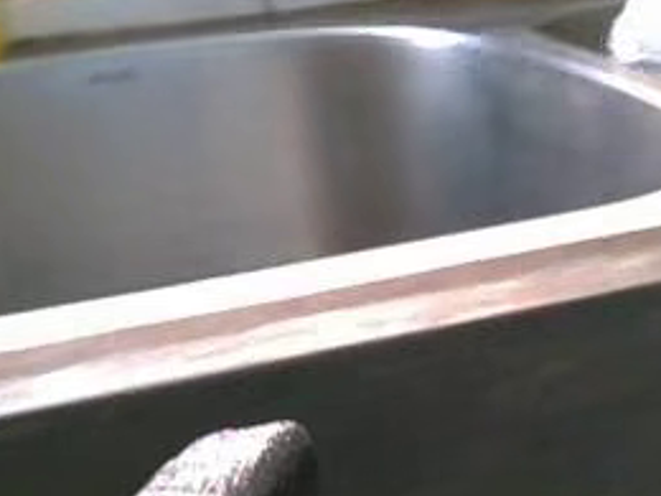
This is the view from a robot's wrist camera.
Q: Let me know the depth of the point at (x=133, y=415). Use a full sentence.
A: Along the camera's viewing axis, the point at (x=133, y=415) is 23.0 cm out.
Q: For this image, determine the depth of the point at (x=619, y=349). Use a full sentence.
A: From where the picture was taken, the point at (x=619, y=349) is about 25.5 cm away.
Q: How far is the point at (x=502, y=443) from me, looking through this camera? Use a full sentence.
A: In camera coordinates, the point at (x=502, y=443) has a depth of 25.6 cm.
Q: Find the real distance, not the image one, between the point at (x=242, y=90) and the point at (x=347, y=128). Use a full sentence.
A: The vector from the point at (x=242, y=90) to the point at (x=347, y=128) has a length of 7.4 cm.
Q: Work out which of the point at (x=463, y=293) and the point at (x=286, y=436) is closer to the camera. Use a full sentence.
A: Between the point at (x=463, y=293) and the point at (x=286, y=436), the one closer to the camera is the point at (x=286, y=436).
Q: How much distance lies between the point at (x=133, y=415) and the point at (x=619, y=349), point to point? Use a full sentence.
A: The distance of the point at (x=133, y=415) from the point at (x=619, y=349) is about 11.9 cm.
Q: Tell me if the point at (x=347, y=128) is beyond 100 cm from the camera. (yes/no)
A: no
